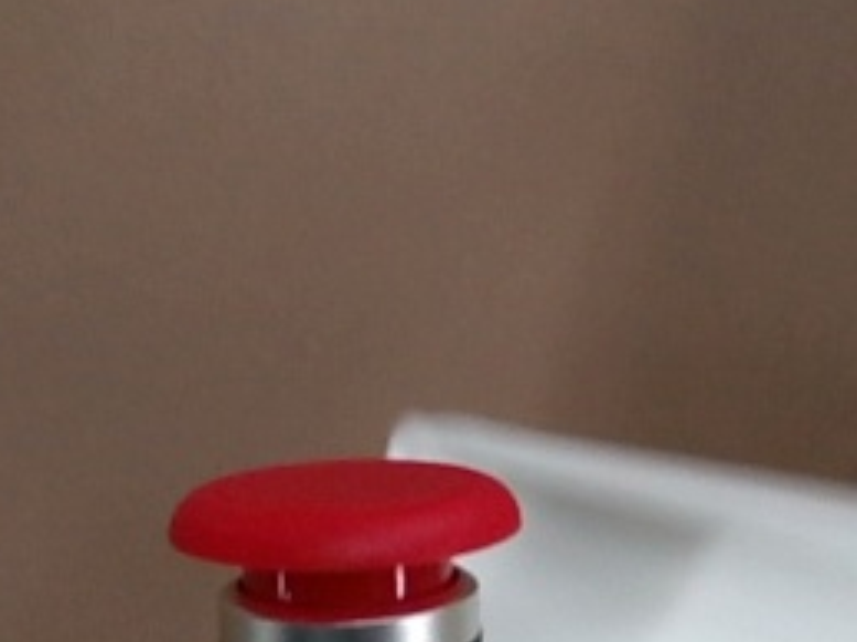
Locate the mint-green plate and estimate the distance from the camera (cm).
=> no mint-green plate in this image
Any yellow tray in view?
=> no
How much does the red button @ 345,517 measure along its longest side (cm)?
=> 3.7cm
